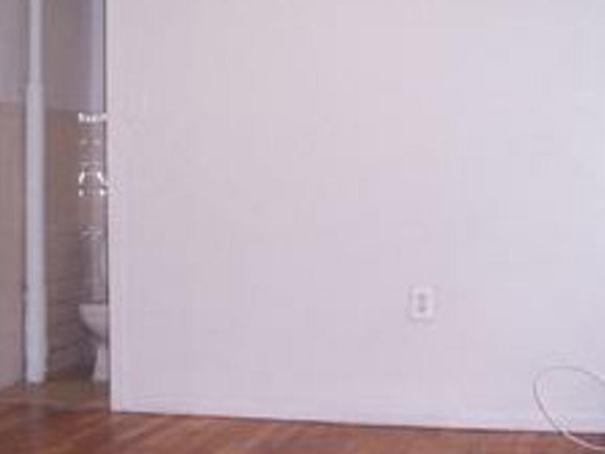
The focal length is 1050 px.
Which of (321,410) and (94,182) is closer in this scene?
(321,410)

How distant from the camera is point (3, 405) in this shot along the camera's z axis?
4.18 m

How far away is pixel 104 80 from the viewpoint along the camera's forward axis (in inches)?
202

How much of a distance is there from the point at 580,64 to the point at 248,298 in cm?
147

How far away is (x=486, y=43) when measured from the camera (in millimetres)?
3760

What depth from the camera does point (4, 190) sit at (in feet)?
14.9

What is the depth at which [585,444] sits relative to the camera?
140 inches

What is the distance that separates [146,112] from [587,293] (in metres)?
1.77

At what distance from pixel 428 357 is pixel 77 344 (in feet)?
6.43

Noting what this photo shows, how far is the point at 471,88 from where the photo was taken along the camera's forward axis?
3.77m

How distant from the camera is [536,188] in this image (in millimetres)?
3731

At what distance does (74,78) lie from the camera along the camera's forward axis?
5037mm

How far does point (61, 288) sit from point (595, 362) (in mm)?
2478

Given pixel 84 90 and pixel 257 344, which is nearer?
pixel 257 344

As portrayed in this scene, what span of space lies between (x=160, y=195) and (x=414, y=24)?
1160 millimetres

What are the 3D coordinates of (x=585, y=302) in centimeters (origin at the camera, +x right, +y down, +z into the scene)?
(98, 26, 371)

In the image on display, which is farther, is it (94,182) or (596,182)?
(94,182)

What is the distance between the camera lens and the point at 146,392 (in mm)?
4060

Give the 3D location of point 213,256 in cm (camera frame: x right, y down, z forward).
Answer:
(-34, 11, 400)

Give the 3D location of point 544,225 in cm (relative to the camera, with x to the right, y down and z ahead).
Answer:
(85, -1, 373)

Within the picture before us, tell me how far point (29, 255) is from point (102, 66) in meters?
1.10
